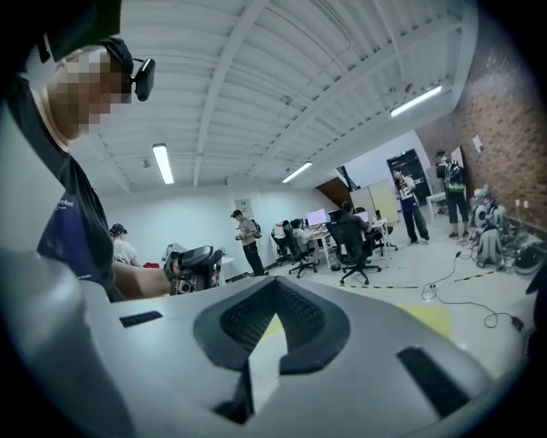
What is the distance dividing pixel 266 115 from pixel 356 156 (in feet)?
9.442

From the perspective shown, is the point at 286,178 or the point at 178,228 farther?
the point at 286,178

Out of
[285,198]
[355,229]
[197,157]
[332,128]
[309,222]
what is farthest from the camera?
[285,198]

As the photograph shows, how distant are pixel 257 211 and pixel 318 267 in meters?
2.354

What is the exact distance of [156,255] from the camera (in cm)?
236.8

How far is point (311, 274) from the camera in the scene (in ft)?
8.291

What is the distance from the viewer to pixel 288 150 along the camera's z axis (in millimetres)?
3149

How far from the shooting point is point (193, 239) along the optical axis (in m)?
2.942

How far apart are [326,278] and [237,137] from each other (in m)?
3.149

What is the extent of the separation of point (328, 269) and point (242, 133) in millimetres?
3219

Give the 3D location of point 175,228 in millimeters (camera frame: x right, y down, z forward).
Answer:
(-2467, 347, 2757)

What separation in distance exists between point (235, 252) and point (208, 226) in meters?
1.041

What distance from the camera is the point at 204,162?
2.688 metres

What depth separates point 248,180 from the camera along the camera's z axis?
406.7cm

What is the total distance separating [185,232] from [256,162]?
8.577ft

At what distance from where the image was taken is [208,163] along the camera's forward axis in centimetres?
281.4

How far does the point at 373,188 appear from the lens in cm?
460.9

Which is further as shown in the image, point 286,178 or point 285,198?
point 285,198

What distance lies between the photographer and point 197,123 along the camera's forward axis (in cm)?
160.6

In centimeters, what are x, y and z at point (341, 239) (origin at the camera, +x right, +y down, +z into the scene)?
(100.4, 37.5, 179.1)

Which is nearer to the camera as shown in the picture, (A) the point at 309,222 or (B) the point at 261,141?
(B) the point at 261,141

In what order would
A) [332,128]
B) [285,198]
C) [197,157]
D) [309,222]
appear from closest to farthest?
[197,157] → [332,128] → [309,222] → [285,198]

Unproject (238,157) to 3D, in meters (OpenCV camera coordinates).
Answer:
(-0.889, -1.394, 2.938)
